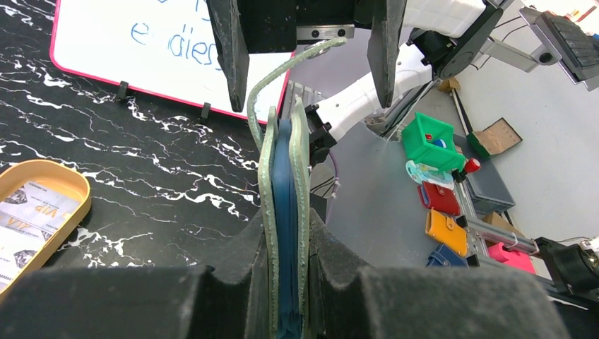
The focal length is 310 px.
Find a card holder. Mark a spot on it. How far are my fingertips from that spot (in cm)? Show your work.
Where the fingertips would meet: pixel (289, 208), depth ≈ 14.9 cm
Card holder: pixel (443, 229), depth ≈ 72.7 cm
Forward = object depth - fingertip depth = 72.7 - 14.9 = 57.8 cm
Right of the fingertips ≈ 36.1 cm
Down from the fingertips ≈ 12.0 cm
Distance = √(forward² + right² + down²) = √(57.8² + 36.1² + 12.0²) = 69.2 cm
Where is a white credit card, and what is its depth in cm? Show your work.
Location: (42, 207)
Opposite edges: (29, 225), (46, 187)
Span in the image = √((46 - 29)² + (225 - 187)²) = 42 px
Actual span ≈ 5.6 cm
Depth = focal length · actual span / span in the image = 310 · 5.6 / 42 = 41.3 cm
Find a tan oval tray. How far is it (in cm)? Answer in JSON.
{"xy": [44, 172], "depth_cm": 42.5}
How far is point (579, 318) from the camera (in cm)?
75.4
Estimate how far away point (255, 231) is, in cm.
10.3
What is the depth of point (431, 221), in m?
0.727
